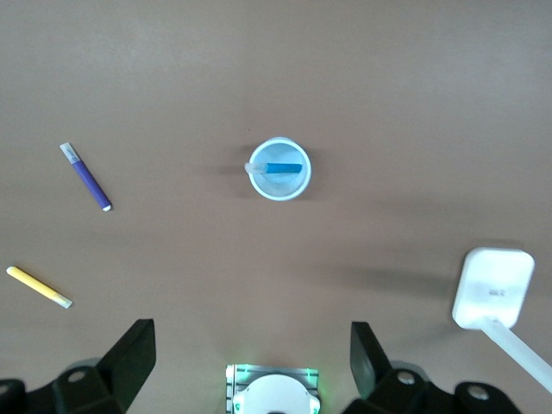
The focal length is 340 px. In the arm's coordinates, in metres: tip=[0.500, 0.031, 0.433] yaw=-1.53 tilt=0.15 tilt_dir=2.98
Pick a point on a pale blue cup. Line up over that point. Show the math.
Pale blue cup: at (281, 191)
Spot straight below the gripper: (276, 179)
Error right in the image: about 0.010 m
Error up in the image: about -0.012 m
Image right, in the arm's axes = (cos(yaw), sin(yaw)) = (cos(-1.53), sin(-1.53)) = (0.041, -0.999)
Image up, in the arm's axes = (-sin(yaw), cos(yaw)) = (0.999, 0.041)
Move = error right * image right + error up * image up = 0.010 * (0.041, -0.999) + (-0.012) * (0.999, 0.041) = (-0.012, -0.010) m
Goal = tip + move = (0.500, 0.031) + (-0.012, -0.010) = (0.488, 0.021) m
Length of the move = sqrt((-0.012)^2 + (-0.010)^2) = 0.016 m
Lined up before the move (within 0.02 m)? 0.016 < 0.02, so yes
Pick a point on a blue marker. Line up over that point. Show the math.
Blue marker: at (283, 167)
Spot straight below the gripper: (276, 179)
Error right in the image: about 0.013 m
Error up in the image: about 0.024 m
Image right, in the arm's axes = (cos(yaw), sin(yaw)) = (cos(-1.53), sin(-1.53)) = (0.041, -0.999)
Image up, in the arm's axes = (-sin(yaw), cos(yaw)) = (0.999, 0.041)
Move = error right * image right + error up * image up = 0.013 * (0.041, -0.999) + 0.024 * (0.999, 0.041) = (0.025, -0.012) m
Goal = tip + move = (0.500, 0.031) + (0.025, -0.012) = (0.525, 0.019) m
Length of the move = sqrt(0.025^2 + (-0.012)^2) = 0.028 m
Lined up before the move (within 0.02 m)? 0.028 >= 0.02, so no
